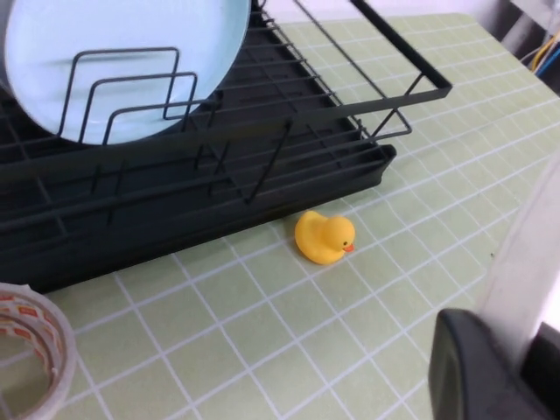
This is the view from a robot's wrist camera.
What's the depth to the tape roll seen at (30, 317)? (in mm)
Seen from the camera, the tape roll seen at (30, 317) lies at a depth of 325 mm.
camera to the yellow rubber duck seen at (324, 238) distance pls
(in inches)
The distance between the lens and the yellow rubber duck seen at (324, 238) is 18.0 in.
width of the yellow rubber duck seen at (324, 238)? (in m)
For the yellow rubber duck seen at (324, 238), the width is 0.052 m.
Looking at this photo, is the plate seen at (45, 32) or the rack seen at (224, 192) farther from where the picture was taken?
Measured from the camera, the farther of the plate seen at (45, 32) and the rack seen at (224, 192) is the rack.
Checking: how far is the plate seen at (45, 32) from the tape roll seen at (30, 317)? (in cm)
A straight line from the plate seen at (45, 32) to the tape roll seen at (30, 317) would be 19.2 cm long.
